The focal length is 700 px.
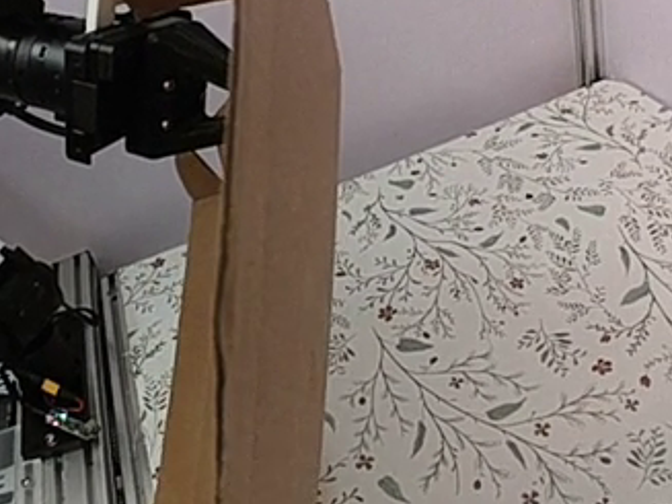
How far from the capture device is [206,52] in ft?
1.094

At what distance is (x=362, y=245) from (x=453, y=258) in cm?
10.1

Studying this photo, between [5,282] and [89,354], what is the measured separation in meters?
0.143

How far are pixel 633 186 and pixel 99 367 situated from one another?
59.3 centimetres

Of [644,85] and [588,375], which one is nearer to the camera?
[588,375]

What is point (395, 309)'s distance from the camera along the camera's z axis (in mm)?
660

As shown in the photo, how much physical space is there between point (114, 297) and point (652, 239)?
0.586 meters

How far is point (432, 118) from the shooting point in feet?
2.963

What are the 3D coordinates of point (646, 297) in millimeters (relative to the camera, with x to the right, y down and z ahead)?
(283, 44, 598)

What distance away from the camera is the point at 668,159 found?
2.431ft

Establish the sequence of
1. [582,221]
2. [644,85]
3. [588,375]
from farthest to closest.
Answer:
[644,85] → [582,221] → [588,375]

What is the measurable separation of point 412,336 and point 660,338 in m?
0.222

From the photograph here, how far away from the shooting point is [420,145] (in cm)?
91.9

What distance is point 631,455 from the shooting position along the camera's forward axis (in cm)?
48.5

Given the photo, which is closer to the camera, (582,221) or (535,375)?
(535,375)

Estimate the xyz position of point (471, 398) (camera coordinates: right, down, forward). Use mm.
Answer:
(113, 119, 563)

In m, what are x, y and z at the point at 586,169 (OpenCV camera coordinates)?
(0.286, -0.088, 0.760)

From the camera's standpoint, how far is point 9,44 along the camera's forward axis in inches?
13.52

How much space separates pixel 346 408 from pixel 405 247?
0.208 m

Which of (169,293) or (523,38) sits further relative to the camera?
(523,38)

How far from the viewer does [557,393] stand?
54.5cm

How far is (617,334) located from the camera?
1.894 ft

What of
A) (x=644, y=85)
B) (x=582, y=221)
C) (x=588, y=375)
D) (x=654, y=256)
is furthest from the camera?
(x=644, y=85)
